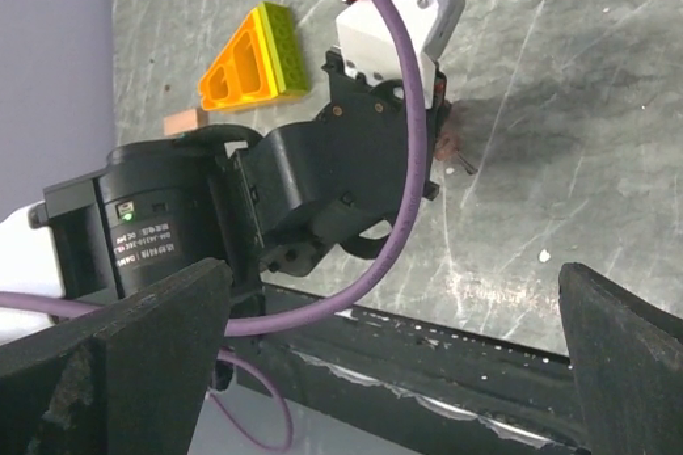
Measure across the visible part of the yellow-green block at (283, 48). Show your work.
Real size: about 9.9 cm
Endpoints: (272, 2), (295, 94)
Apparent size = sqrt((295 - 272)^2 + (94 - 2)^2) = 95 px
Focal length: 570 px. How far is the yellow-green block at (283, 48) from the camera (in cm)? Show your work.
Depth = focal length * real size / apparent size = 570 * 9.9 / 95 = 59.4 cm
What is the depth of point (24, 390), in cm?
7.1
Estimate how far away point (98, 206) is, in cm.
25.1
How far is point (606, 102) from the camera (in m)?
0.397
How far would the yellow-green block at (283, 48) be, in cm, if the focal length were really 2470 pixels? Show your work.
Depth = focal length * real size / apparent size = 2470 * 9.9 / 95 = 257.4 cm
